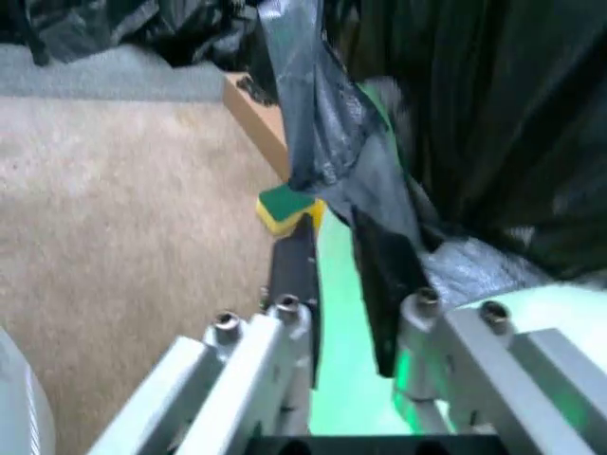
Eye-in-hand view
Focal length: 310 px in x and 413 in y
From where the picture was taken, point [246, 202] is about 61.1 centimetres away.
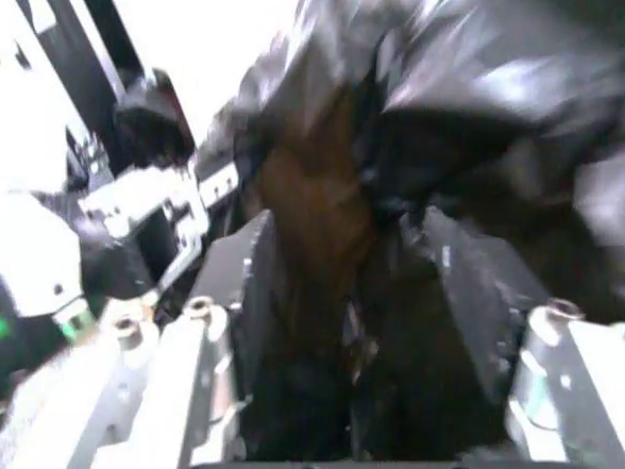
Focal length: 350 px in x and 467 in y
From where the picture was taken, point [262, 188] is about 25.0 centimetres away.
